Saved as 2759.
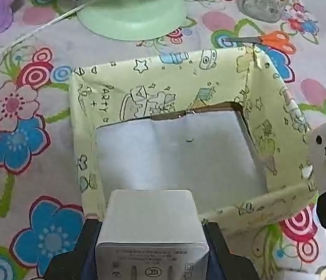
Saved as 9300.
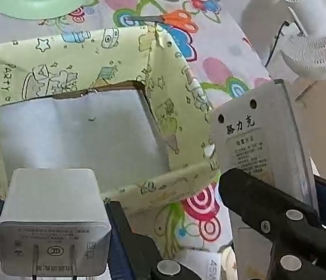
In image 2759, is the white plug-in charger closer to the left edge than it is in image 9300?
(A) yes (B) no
(B)
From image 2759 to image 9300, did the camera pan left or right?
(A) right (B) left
(A)
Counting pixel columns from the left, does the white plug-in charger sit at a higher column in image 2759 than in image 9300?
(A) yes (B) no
(A)
